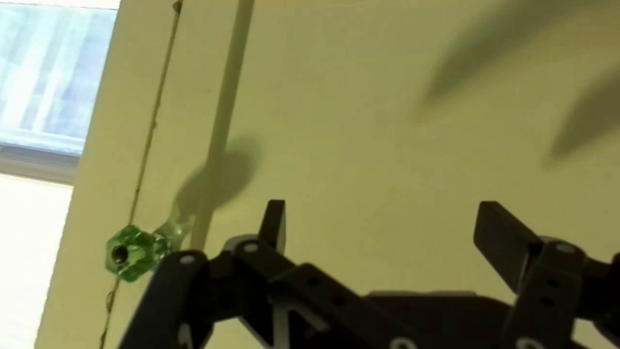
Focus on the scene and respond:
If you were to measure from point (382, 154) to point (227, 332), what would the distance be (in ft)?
0.441

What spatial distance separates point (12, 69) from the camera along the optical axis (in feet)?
2.325

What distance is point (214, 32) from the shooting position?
0.747 feet

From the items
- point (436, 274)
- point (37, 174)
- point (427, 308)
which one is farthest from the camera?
point (37, 174)

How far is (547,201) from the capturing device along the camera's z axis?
0.616 feet

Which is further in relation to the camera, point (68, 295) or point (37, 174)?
point (37, 174)

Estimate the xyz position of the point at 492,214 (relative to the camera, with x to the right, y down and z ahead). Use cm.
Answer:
(7.3, 1.6, 14.6)

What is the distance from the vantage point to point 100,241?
219 mm

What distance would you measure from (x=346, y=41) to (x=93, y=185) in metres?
0.182

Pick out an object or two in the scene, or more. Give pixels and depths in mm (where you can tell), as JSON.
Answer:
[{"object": "window", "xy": [48, 72]}, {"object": "green knob", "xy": [131, 252], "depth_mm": 184}]

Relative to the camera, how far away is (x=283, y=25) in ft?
0.737

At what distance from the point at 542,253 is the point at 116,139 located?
235 mm

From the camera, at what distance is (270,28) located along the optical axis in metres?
0.225

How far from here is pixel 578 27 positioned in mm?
197

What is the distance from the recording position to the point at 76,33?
0.692 meters

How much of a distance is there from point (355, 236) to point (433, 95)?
9.2cm

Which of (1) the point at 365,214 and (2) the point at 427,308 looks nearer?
(2) the point at 427,308

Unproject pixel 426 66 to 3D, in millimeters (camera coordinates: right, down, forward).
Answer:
(66, -64, 207)
